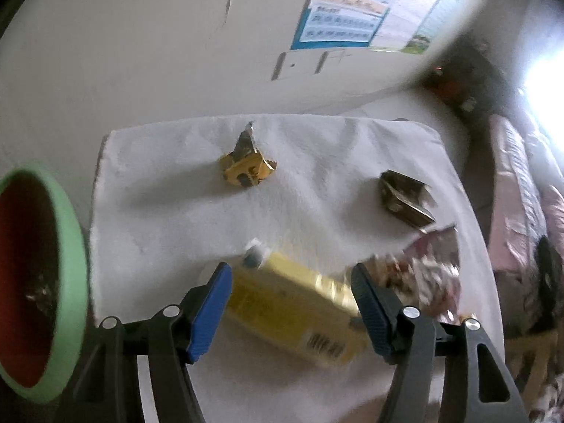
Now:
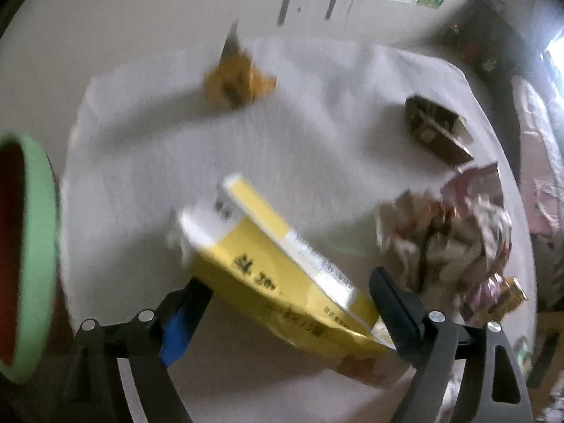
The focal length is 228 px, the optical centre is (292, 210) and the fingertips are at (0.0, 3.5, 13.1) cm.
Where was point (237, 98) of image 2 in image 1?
[247, 181]
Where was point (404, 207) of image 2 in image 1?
[369, 269]
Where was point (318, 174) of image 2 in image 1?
[307, 243]
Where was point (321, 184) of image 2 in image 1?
[308, 252]
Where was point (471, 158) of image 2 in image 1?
[432, 221]
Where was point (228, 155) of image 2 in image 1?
[239, 227]
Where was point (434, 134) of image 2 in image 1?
[400, 206]
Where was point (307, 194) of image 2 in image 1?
[298, 260]
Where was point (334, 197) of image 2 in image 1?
[318, 262]
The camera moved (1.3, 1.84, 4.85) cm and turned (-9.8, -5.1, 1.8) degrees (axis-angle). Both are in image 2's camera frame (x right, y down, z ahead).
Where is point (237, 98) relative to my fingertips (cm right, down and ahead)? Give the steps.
In image 1: (247, 181)
Lens distortion: too large to triangulate
Depth ~ 14.0 cm
Right of the camera ~ -3.7 cm
Down from the camera ~ -7.7 cm
Offset = (right, down, depth) - fingertips = (-3.7, -7.7, 14.0) - (0.0, 3.5, 13.1) = (-3.7, -11.2, 0.9) cm
Is that point where the fingertips would close? no
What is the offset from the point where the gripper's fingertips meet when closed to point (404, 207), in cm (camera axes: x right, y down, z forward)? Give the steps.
In image 1: (369, 269)
Lens distortion: too large to triangulate
Depth ~ 13.6 cm
Right of the camera ~ 7.3 cm
Down from the camera ~ -0.2 cm
Offset = (right, down, depth) - fingertips = (7.3, -0.2, 13.6) - (0.0, 3.5, 13.1) = (7.3, -3.7, 0.5) cm
Is that point where the fingertips would close? no
